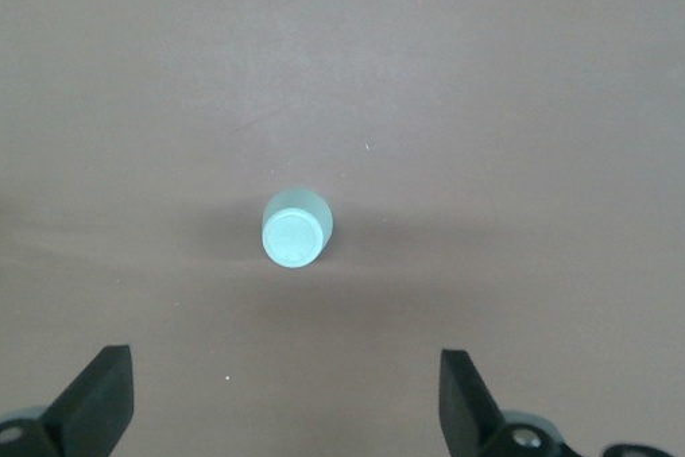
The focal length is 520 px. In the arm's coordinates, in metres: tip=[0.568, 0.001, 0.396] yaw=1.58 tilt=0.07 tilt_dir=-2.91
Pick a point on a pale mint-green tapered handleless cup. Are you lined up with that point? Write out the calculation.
Pale mint-green tapered handleless cup: at (297, 220)
Going straight down, the gripper lands at: (316, 219)
Gap right in the picture ≈ -0.017 m
Gap up in the picture ≈ 0.000 m
Picture right, in the arm's axes = (cos(yaw), sin(yaw)) = (cos(1.58), sin(1.58)) = (-0.009, 1.000)
Picture up, in the arm's axes = (-sin(yaw), cos(yaw)) = (-1.000, -0.009)
Move = gap right * picture right + gap up * picture up = -0.017 * (-0.009, 1.000) + 0.000 * (-1.000, -0.009) = (0.000, -0.017) m
Target = tip + move = (0.568, 0.001) + (0.000, -0.017) = (0.568, -0.016) m
Distance to move = sqrt(0.000^2 + (-0.017)^2) = 0.017 m
Lined up (within 0.02 m)? 0.017 < 0.02, so yes
